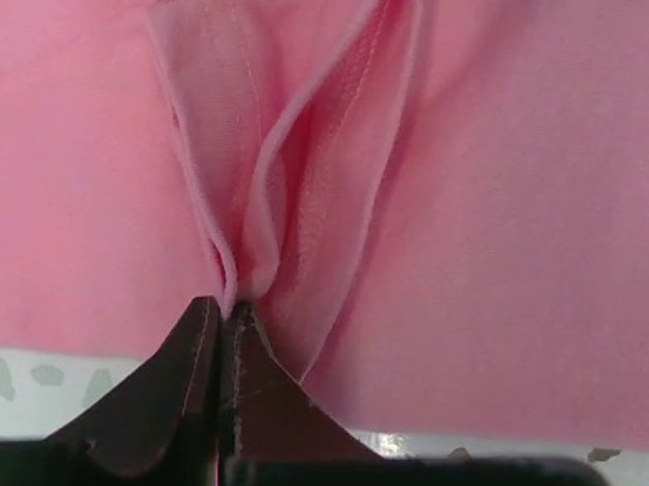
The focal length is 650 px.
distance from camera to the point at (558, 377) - 16.2 centimeters
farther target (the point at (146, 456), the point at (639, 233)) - the point at (639, 233)
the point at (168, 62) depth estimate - 15.4 centimeters
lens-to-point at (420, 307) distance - 16.4 centimeters
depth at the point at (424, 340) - 16.5 centimeters
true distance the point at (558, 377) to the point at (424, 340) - 3.2 centimeters
